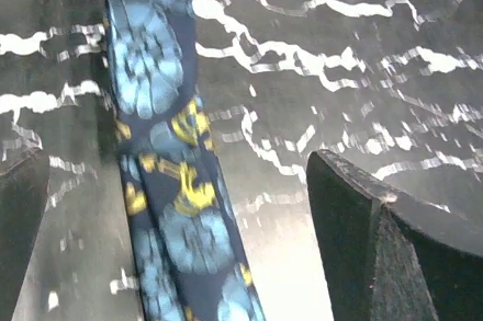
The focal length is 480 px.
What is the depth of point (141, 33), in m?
0.22
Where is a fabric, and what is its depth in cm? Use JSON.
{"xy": [204, 316], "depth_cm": 22.1}
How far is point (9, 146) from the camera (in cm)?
23.6
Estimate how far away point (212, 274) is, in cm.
22.9
